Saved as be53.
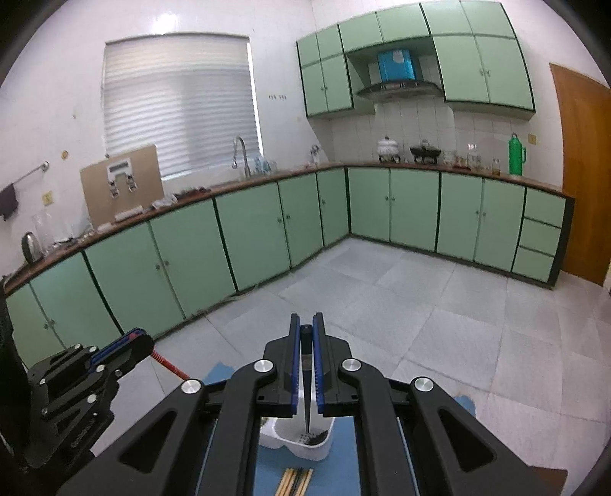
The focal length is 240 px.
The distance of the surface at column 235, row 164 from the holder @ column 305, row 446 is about 1.79 m.
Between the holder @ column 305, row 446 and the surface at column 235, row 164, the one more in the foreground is the holder @ column 305, row 446.
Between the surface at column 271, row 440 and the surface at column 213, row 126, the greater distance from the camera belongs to the surface at column 213, row 126.
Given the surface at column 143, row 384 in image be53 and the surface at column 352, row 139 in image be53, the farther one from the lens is the surface at column 352, row 139 in image be53.
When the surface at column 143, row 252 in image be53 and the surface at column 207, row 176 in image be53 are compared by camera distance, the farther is the surface at column 207, row 176 in image be53.
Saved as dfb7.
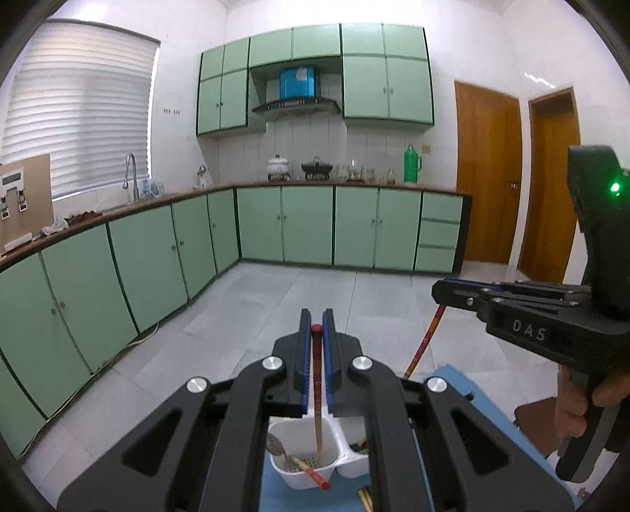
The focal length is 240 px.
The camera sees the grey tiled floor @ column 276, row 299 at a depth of 1.69 m.
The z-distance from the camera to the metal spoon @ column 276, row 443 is 0.18 m.
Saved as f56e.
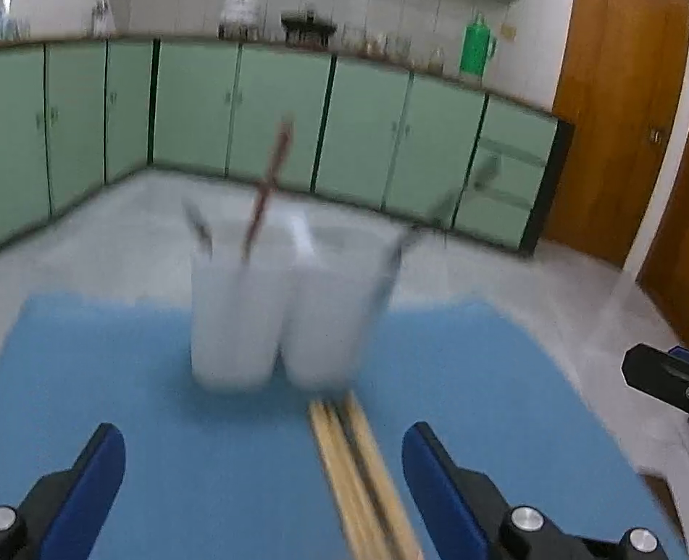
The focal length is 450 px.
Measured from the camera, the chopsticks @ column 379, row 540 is 0.24 m away.
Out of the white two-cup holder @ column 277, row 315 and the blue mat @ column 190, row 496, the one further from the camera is the white two-cup holder.
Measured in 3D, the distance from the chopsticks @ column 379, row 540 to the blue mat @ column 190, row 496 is 0.12 m.
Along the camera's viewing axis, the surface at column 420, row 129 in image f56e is 2.00 m out.
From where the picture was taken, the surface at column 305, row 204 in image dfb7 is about 2.03 m away.
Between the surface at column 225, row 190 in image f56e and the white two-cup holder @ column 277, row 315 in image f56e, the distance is 2.02 m.
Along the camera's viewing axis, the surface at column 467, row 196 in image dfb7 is 1.67 m out.
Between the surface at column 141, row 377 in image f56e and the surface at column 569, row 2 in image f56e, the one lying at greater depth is the surface at column 569, row 2 in image f56e.
